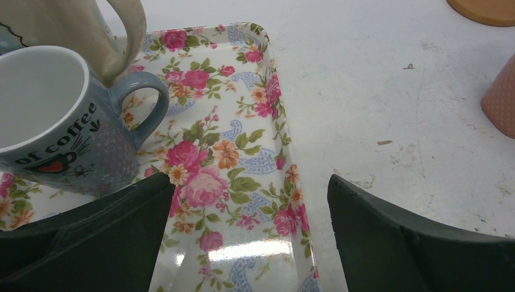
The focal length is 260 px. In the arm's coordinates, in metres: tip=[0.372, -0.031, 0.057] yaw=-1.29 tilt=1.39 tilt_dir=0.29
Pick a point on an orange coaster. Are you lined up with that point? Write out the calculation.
Orange coaster: pixel (478, 13)
Where the gripper would land if lowered vertically: (250, 204)
Error right in the picture ≈ 0.236 m
Error up in the picture ≈ 0.202 m
Picture right, in the arm's axes = (cos(yaw), sin(yaw)) = (cos(-1.29), sin(-1.29)) = (0.277, -0.961)
Picture up, in the arm's axes = (-sin(yaw), cos(yaw)) = (0.961, 0.277)
Move = error right × picture right + error up × picture up = 0.236 × (0.277, -0.961) + 0.202 × (0.961, 0.277) = (0.259, -0.171) m
Goal = tip + move = (0.372, -0.031) + (0.259, -0.171) = (0.631, -0.202) m
Distance to move = √(0.259² + (-0.171)²) = 0.310 m
Lined up (within 0.02 m)? 0.310 ≥ 0.02, so no
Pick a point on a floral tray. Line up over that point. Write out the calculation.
Floral tray: pixel (237, 243)
Where the gripper would land if lowered vertically: (250, 204)
Error right in the picture ≈ -0.008 m
Error up in the picture ≈ -0.027 m
Picture right, in the arm's axes = (cos(yaw), sin(yaw)) = (cos(-1.29), sin(-1.29)) = (0.277, -0.961)
Picture up, in the arm's axes = (-sin(yaw), cos(yaw)) = (0.961, 0.277)
Move = error right × picture right + error up × picture up = -0.008 × (0.277, -0.961) + (-0.027) × (0.961, 0.277) = (-0.028, 0.000) m
Goal = tip + move = (0.372, -0.031) + (-0.028, 0.000) = (0.344, -0.031) m
Distance to move = √((-0.028)² + 0.000²) = 0.028 m
Lined up already (within 0.02 m)? 0.028 ≥ 0.02, so no
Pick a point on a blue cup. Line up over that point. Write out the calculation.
Blue cup: pixel (70, 145)
Where the gripper would land if lowered vertically: (250, 204)
Error right in the picture ≈ -0.086 m
Error up in the picture ≈ 0.005 m
Picture right, in the arm's axes = (cos(yaw), sin(yaw)) = (cos(-1.29), sin(-1.29)) = (0.277, -0.961)
Picture up, in the arm's axes = (-sin(yaw), cos(yaw)) = (0.961, 0.277)
Move = error right × picture right + error up × picture up = -0.086 × (0.277, -0.961) + 0.005 × (0.961, 0.277) = (-0.019, 0.084) m
Goal = tip + move = (0.372, -0.031) + (-0.019, 0.084) = (0.353, 0.053) m
Distance to move = √((-0.019)² + 0.084²) = 0.086 m
Lined up already (within 0.02 m)? 0.086 ≥ 0.02, so no
